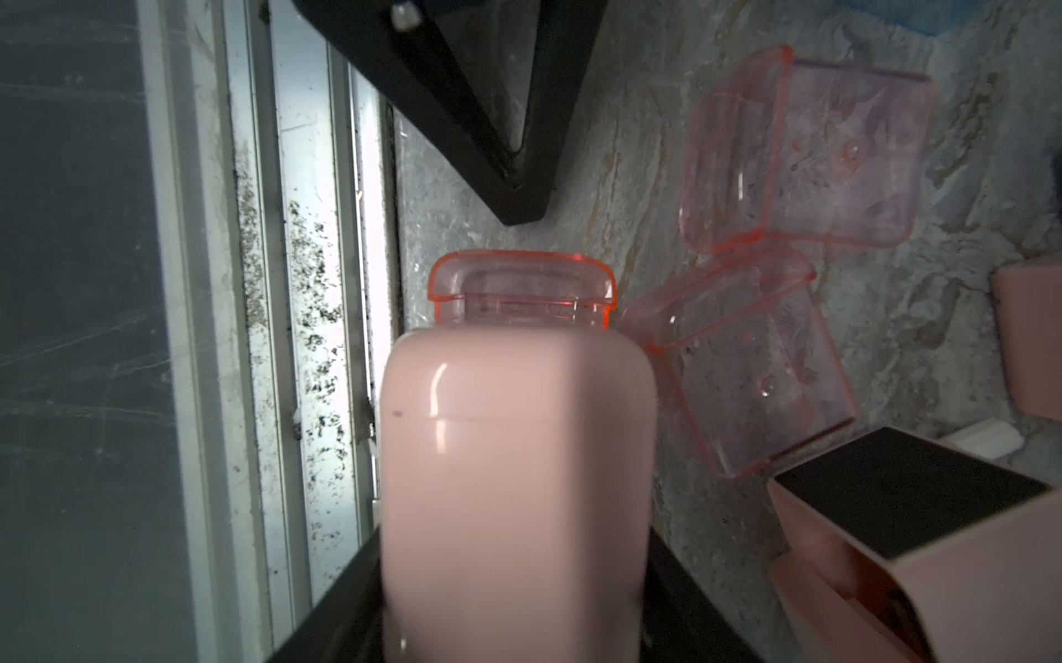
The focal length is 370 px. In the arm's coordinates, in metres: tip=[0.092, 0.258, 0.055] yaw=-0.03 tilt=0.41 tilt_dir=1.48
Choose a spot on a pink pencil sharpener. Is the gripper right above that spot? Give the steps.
Pink pencil sharpener: at (518, 431)
Where the gripper would land: (514, 457)
Gap right in the image ≈ -0.001 m
Gap up in the image ≈ 0.037 m
Image right, in the arm's axes = (cos(yaw), sin(yaw)) = (cos(-0.03), sin(-0.03)) = (1.000, -0.030)
Image up, in the arm's axes = (-sin(yaw), cos(yaw)) = (0.030, 1.000)
Move = gap right × image right + gap up × image up = -0.001 × (1.000, -0.030) + 0.037 × (0.030, 1.000) = (0.000, 0.037) m
Goal = tip + move = (0.092, 0.258) + (0.000, 0.037) = (0.092, 0.295) m
Length of the move = √(0.000² + 0.037²) = 0.037 m
Lined up (within 0.02 m)? 0.037 ≥ 0.02, so no
